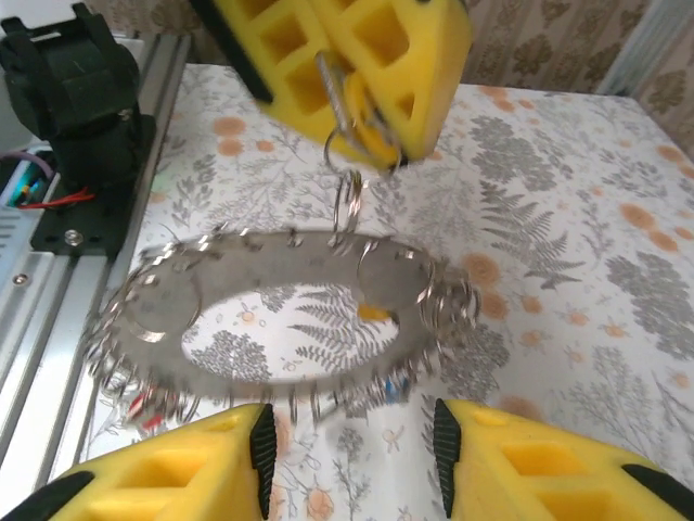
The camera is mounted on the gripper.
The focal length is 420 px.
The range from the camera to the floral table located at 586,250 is 45.0 centimeters.
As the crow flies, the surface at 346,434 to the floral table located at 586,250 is 32.5 centimeters.
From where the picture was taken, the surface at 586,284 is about 42.0 centimeters away.
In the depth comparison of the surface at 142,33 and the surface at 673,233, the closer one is the surface at 673,233.
